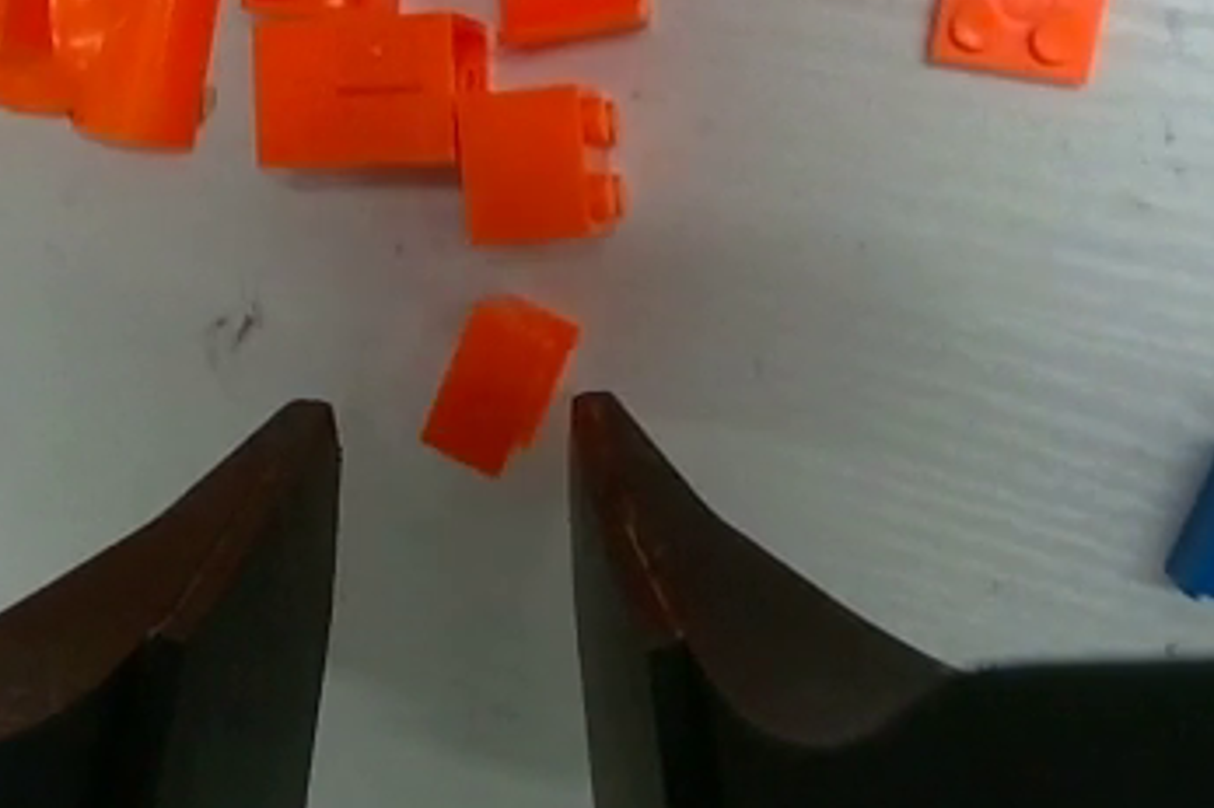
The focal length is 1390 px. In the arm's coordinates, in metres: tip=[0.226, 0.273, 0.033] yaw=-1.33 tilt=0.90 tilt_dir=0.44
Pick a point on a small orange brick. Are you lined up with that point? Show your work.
Small orange brick: pixel (498, 383)
Spot straight below the gripper: (451, 426)
Offset right in the picture ≈ 0.006 m
Offset up in the picture ≈ 0.006 m
Picture right, in the arm's axes = (cos(yaw), sin(yaw)) = (cos(-1.33), sin(-1.33)) = (0.238, -0.971)
Picture up, in the arm's axes = (-sin(yaw), cos(yaw)) = (0.971, 0.238)
Move = offset right · picture right + offset up · picture up = 0.006 · (0.238, -0.971) + 0.006 · (0.971, 0.238) = (0.007, -0.004) m
Target = tip + move = (0.226, 0.273) + (0.007, -0.004) = (0.233, 0.269) m
Length of the move = √(0.007² + (-0.004)²) = 0.008 m
Lined up (within 0.02 m)? 0.008 < 0.02, so yes
